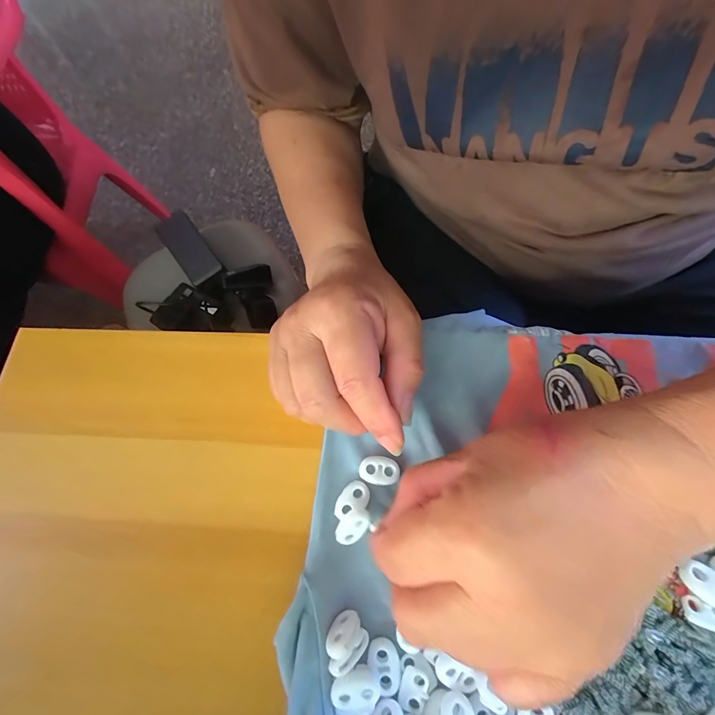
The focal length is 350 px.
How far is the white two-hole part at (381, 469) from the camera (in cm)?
19.4
